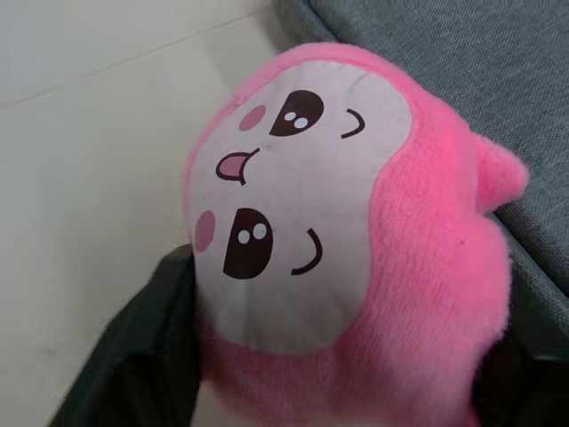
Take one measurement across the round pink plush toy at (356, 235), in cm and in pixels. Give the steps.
Real size: about 6.8 cm
Edges: (191, 234), (502, 236)
Apparent size = sqrt((502 - 191)^2 + (236 - 234)^2) = 311 px
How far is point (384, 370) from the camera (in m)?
0.060
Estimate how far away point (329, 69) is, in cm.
8.8
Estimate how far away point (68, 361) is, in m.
0.104
